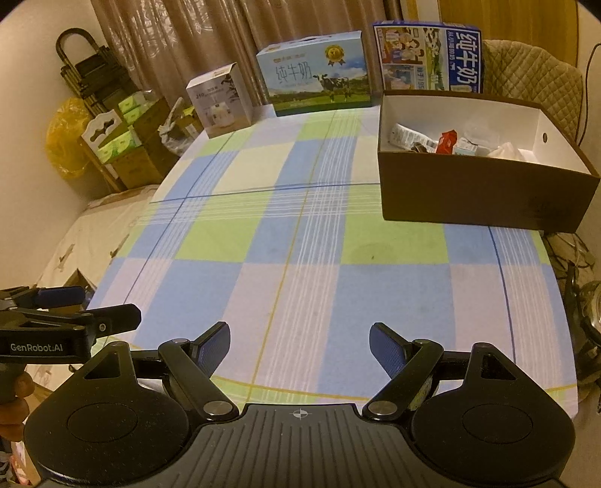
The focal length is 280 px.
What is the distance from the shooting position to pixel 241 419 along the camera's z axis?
5.3 cm

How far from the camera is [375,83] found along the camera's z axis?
0.695 metres

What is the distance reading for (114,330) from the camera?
15.5 cm

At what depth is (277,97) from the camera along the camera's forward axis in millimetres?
675

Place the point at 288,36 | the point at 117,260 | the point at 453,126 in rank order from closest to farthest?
the point at 453,126
the point at 117,260
the point at 288,36

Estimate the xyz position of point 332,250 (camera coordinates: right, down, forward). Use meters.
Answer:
(0.045, -0.014, 0.393)

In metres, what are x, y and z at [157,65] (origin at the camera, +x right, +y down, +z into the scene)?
(-0.967, -1.330, 1.388)

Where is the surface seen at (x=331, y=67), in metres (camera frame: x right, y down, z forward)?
(0.080, -0.479, 0.578)

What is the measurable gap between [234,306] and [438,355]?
0.323 m

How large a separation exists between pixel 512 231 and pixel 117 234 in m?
1.393

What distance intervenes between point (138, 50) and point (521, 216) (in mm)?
2219

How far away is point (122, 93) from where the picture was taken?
58.02 inches

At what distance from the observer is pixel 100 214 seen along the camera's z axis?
1293 millimetres

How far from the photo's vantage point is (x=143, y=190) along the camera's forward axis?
127.6 cm

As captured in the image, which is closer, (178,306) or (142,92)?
(178,306)

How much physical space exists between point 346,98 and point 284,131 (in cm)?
18.9

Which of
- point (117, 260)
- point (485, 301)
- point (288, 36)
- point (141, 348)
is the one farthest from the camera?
point (288, 36)

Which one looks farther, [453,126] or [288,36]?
[288,36]

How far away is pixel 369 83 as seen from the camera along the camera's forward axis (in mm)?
602

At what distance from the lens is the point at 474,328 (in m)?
0.268

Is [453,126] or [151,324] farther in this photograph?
[453,126]

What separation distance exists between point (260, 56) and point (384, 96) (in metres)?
0.361

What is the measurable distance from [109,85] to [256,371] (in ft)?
7.041
